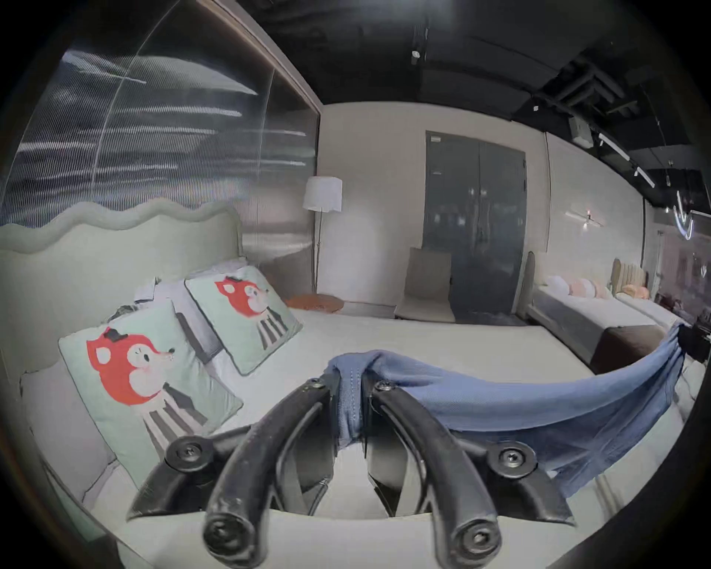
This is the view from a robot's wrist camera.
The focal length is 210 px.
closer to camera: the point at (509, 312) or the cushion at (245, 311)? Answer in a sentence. Weighing the point at (509, 312) against the cushion at (245, 311) for camera distance, the nearer is the cushion at (245, 311).
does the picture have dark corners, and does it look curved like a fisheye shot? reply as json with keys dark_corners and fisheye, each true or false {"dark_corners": true, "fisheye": true}
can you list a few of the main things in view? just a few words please beds, cushions, lamp, chair, doors, blue cloth
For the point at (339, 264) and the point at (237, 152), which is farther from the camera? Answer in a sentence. In terms of distance to the camera, between the point at (339, 264) and the point at (237, 152) the larger belongs to the point at (339, 264).
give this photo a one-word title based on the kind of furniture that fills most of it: beds
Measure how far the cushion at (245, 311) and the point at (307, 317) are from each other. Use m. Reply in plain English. Straight-line distance, the cushion at (245, 311) to the point at (307, 317): 0.43 metres.
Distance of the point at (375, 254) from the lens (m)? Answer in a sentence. In this image, the depth of the point at (375, 254) is roughly 2.58 metres.
